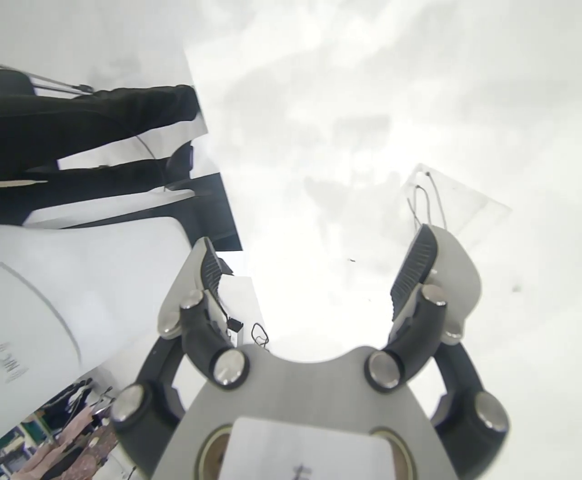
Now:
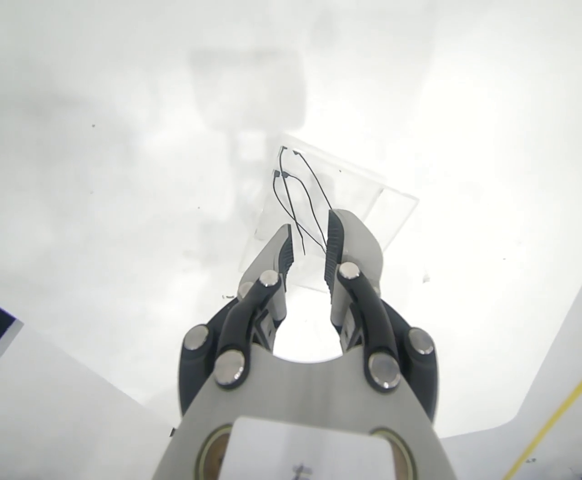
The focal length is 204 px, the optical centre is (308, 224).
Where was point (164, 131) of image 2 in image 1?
[358, 157]
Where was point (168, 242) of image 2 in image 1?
[333, 215]
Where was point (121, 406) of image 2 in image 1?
hidden
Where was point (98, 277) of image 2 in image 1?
[290, 227]
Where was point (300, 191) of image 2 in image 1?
[423, 198]
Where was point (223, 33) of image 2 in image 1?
[405, 115]
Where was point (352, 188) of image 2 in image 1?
[460, 201]
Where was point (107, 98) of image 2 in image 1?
[339, 141]
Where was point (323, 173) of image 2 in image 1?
[442, 189]
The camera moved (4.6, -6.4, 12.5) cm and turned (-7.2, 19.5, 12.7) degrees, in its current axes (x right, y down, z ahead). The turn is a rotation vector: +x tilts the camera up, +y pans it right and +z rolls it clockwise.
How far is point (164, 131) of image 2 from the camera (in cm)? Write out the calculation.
Same point in image 1: (358, 157)
Lens distortion: small
Without the rotation = (358, 157) rotated by (7.2, -19.5, -12.7) degrees = (269, 126)
Disparity in x = 269 - 164 = 105 px
Pixels from centre = 269 - 308 = -39 px
Depth = (focal length × move right - pixels from centre × move ahead) / disparity = (204 × 4.6 - (-39) × 12.5) / 105 = (938.4 - (-487.5)) / 105 = 1425.9 / 105 = 13.6 cm
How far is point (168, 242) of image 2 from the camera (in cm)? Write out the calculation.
Same point in image 1: (333, 215)
Lens distortion: small
Without the rotation = (333, 215) rotated by (7.2, -19.5, -12.7) degrees = (257, 191)
Disparity in x = 257 - 168 = 89 px
Pixels from centre = 257 - 308 = -51 px
Depth = (focal length × move right - pixels from centre × move ahead) / disparity = (204 × 4.6 - (-51) × 12.5) / 89 = (938.4 - (-637.5)) / 89 = 1575.9 / 89 = 17.7 cm
